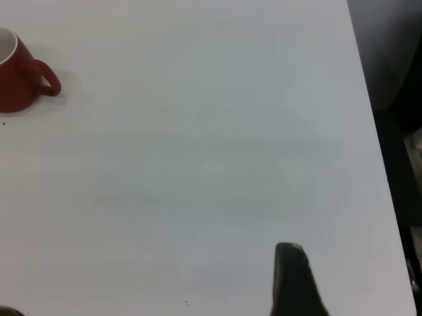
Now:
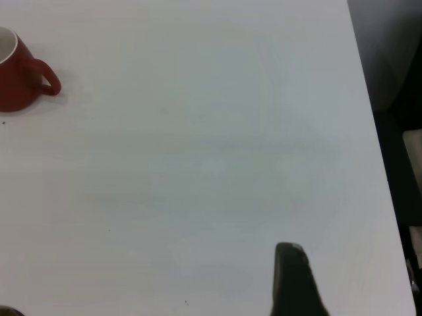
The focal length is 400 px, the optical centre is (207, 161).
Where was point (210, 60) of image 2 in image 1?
[210, 60]
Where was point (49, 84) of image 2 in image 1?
[49, 85]
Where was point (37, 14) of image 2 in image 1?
[37, 14]
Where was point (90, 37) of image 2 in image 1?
[89, 37]
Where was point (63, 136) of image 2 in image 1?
[63, 136]
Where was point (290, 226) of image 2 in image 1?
[290, 226]
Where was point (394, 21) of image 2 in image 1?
[394, 21]
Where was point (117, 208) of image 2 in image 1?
[116, 208]
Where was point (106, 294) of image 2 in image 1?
[106, 294]
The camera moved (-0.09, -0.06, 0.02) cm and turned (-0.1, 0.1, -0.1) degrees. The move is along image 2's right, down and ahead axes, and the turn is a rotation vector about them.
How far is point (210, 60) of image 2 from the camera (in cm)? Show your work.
Match in image 1: (210, 60)
Lens distortion: small
Corrected for the turn = (210, 60) rotated by (0.1, -0.1, 0.1) degrees = (209, 59)
Disparity in x = 209 - 210 = -1 px, too small to triangulate
Depth by eye ≈ 61.9 cm
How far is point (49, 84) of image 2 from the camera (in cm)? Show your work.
Match in image 1: (49, 85)
Lens distortion: small
Corrected for the turn = (49, 85) rotated by (0.1, -0.1, 0.1) degrees = (48, 84)
Disparity in x = 48 - 49 = -1 px, too small to triangulate
Depth by eye ≈ 57.6 cm
